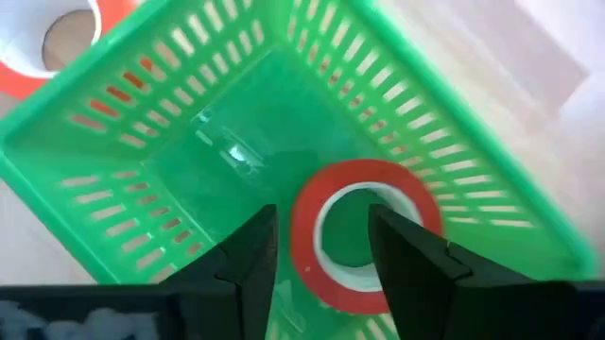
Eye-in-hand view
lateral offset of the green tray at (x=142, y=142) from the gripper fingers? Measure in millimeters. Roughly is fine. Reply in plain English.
Measured sideways from the fingers, the position of the green tray at (x=142, y=142) is 80 mm to the left.

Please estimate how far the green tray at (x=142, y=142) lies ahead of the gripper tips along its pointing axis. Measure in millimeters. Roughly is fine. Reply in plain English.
Ignoring sideways offset, the green tray at (x=142, y=142) is ahead of the fingertips along the tool axis by 33 mm.

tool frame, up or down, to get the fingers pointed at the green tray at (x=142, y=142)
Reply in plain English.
To aim directly at the green tray at (x=142, y=142), the end effector must shift, in its own frame, up.

